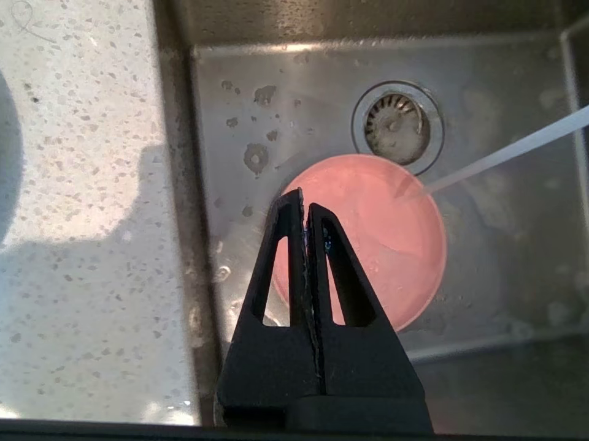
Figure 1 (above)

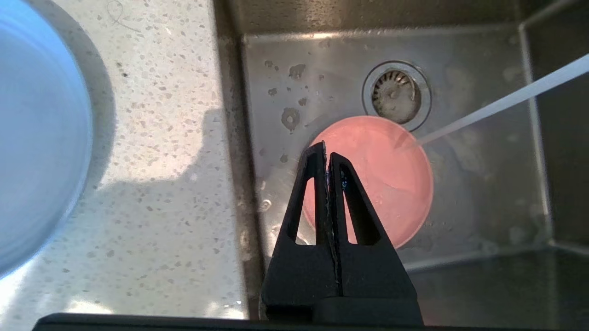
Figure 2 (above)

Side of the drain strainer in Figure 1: right.
